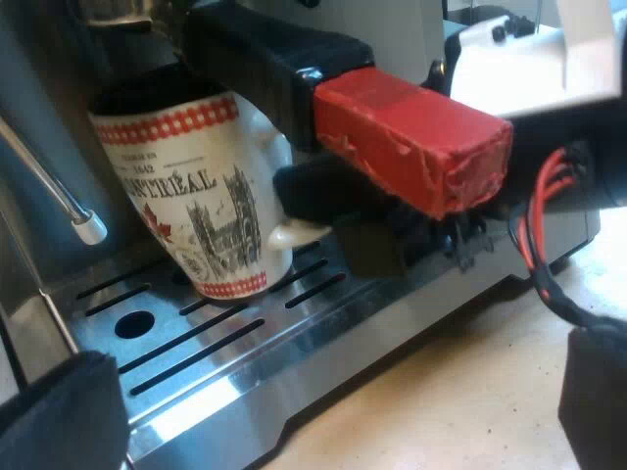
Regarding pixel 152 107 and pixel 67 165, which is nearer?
pixel 152 107

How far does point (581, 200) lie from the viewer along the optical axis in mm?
199

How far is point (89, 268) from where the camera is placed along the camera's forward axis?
321 mm

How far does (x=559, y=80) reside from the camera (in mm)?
182

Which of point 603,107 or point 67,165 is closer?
point 603,107

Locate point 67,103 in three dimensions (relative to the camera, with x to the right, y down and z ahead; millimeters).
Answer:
(-118, -68, 279)

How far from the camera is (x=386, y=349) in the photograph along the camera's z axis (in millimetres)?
291

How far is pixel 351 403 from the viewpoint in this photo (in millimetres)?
299

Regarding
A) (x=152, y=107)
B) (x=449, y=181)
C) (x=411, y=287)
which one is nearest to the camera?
(x=449, y=181)

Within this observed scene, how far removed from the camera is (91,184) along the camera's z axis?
30.2 centimetres

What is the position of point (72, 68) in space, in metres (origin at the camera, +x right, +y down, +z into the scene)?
(-0.114, -0.083, 0.273)

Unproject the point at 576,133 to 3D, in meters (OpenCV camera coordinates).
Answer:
(0.078, -0.036, 0.184)

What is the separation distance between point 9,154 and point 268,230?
125 millimetres

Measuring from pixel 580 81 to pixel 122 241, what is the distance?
0.242 metres

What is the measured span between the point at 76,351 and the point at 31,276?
6.0 cm

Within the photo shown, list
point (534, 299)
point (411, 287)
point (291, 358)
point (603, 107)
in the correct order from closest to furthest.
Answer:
1. point (603, 107)
2. point (291, 358)
3. point (411, 287)
4. point (534, 299)

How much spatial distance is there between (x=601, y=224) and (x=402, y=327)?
0.507ft

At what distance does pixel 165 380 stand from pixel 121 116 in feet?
0.363

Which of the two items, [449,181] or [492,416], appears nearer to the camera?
[449,181]

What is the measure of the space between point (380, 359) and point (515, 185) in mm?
145

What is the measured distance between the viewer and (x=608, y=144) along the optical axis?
182mm

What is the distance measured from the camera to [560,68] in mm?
184

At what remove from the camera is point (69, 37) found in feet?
0.876
